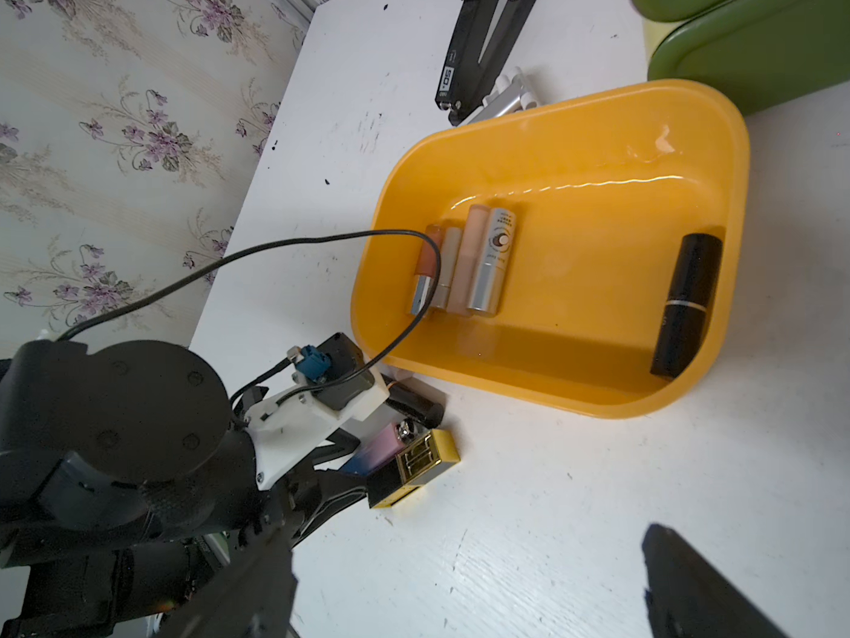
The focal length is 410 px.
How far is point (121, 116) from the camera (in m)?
0.58
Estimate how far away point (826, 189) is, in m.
0.21
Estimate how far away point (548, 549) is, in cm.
24.2
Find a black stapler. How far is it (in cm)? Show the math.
Location: (474, 60)
Opposite edges: (455, 27), (509, 53)
Span in the image = sqrt((509 - 455)**2 + (53 - 27)**2) = 60 px
True span ~ 5.4 cm
Depth = focal length * true span / span in the image = 410 * 5.4 / 60 = 36.9 cm
